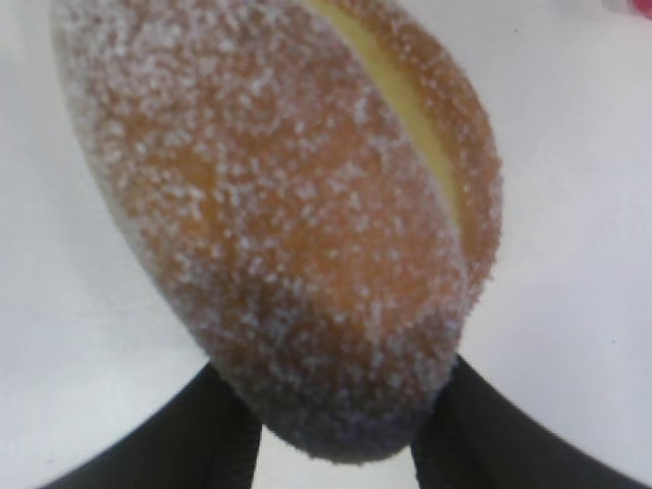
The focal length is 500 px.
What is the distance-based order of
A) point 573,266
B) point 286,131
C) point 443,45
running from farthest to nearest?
1. point 573,266
2. point 443,45
3. point 286,131

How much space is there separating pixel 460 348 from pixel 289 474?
0.063m

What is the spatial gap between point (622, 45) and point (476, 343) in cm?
8.7

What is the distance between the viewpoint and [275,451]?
147 millimetres

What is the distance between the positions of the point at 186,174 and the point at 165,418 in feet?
0.125

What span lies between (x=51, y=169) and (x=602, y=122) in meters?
0.138

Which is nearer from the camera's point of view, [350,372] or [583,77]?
[350,372]

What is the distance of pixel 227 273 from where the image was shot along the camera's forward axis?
7.5 centimetres

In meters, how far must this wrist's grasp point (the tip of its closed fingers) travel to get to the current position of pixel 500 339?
0.055

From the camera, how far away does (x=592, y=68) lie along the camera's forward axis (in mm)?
128

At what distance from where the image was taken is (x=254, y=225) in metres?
0.073

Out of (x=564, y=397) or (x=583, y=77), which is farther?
(x=564, y=397)

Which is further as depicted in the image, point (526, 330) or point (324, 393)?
point (526, 330)

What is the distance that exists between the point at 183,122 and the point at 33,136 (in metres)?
0.063

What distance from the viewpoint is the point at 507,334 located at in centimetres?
14.6

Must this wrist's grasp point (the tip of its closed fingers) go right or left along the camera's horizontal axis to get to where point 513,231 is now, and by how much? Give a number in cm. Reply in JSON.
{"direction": "right", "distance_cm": 4.9}

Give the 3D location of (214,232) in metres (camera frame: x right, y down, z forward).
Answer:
(-0.017, 0.001, 0.074)

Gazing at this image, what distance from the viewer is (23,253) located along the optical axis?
0.405ft

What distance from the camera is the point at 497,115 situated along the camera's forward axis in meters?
0.128

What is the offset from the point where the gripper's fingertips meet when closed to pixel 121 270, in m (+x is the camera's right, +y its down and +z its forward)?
(-0.054, -0.021, 0.007)

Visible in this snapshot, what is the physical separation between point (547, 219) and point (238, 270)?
0.097 meters

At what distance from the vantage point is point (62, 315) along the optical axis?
0.129 m

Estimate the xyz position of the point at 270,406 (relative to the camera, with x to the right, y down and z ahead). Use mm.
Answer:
(-9, 29, 81)

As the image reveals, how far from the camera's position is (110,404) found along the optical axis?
13.7 centimetres

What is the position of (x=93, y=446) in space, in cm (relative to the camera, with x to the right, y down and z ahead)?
(-6.5, 6.1, 14.0)

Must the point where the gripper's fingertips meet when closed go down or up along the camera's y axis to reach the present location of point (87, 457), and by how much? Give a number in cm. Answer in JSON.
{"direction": "down", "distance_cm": 3.2}

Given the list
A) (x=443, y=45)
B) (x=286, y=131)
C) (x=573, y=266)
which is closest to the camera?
(x=286, y=131)
